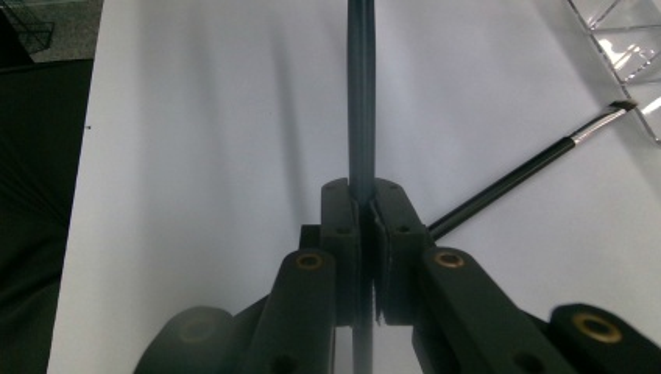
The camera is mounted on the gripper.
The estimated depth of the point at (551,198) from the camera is 16.5 centimetres.
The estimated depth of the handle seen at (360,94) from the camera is 8.1 centimetres.
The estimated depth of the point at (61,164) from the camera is 27.4 centimetres.
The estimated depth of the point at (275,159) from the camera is 16.8 centimetres.
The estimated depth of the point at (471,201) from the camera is 15.6 centimetres.
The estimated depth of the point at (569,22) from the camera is 21.4 centimetres.
